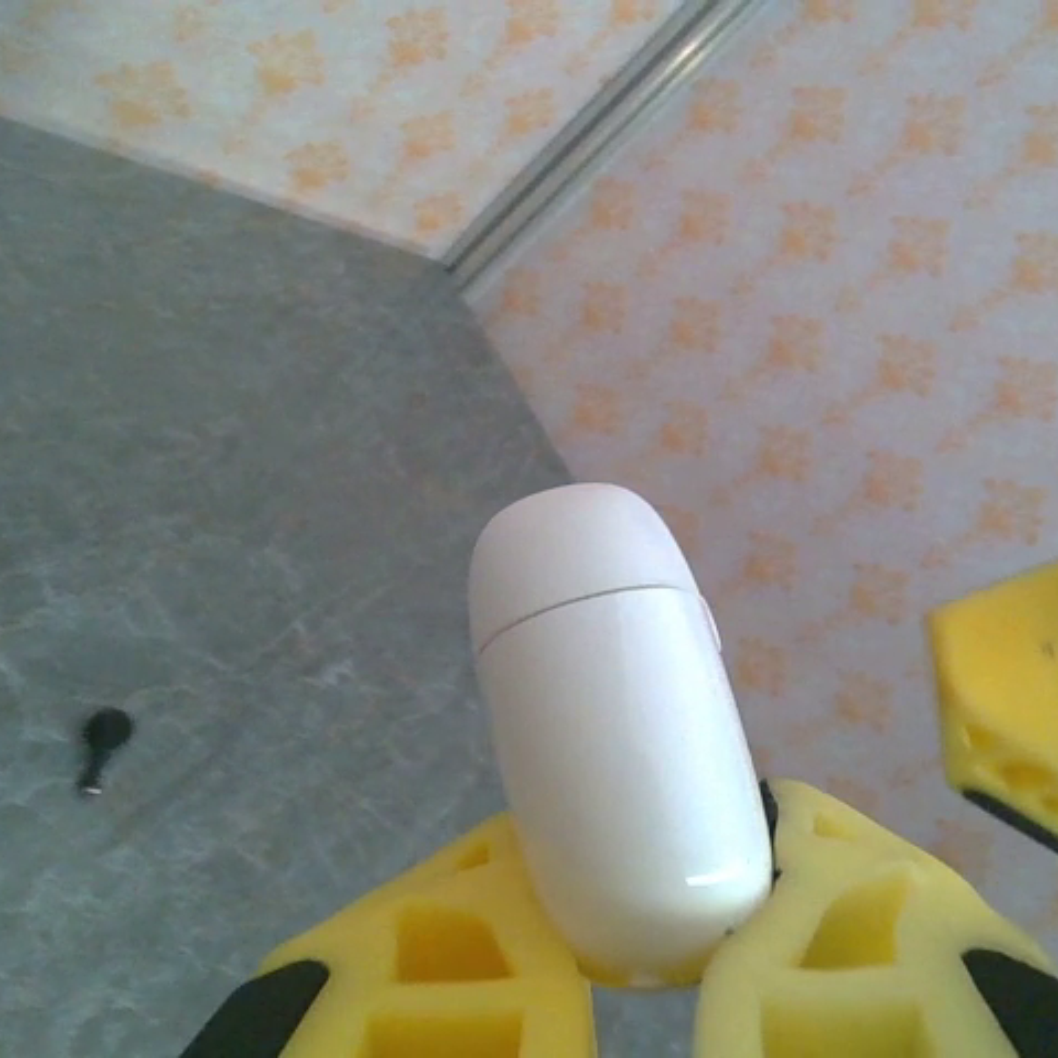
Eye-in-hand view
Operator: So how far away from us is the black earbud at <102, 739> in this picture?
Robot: 13 inches.
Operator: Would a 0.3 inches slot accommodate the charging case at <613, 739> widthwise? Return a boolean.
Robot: False
